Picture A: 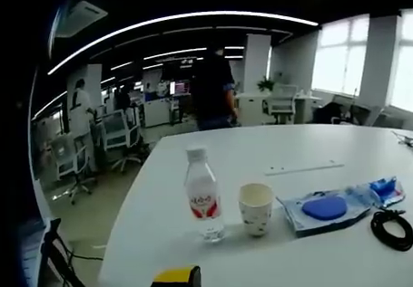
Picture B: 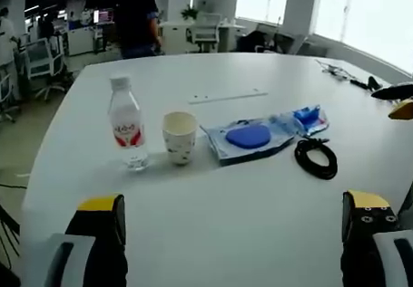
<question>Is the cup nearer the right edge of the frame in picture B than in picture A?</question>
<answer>no</answer>
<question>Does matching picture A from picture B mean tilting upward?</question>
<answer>yes</answer>
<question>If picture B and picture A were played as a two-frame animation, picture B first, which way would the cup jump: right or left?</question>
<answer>right</answer>
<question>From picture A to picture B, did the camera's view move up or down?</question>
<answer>down</answer>
